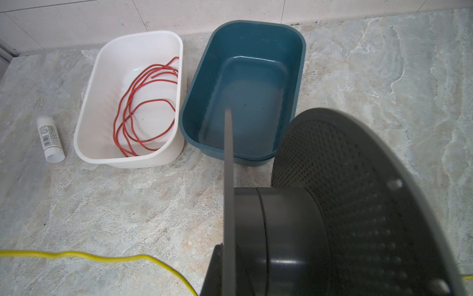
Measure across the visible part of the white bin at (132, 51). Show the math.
Real size ≈ 17.1 cm
Opposite edges: (84, 96), (183, 101)
Size in pixels = √((183 - 84)² + (101 - 96)²) = 99 px
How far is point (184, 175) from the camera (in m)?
0.287
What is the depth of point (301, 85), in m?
0.325
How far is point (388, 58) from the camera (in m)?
0.328
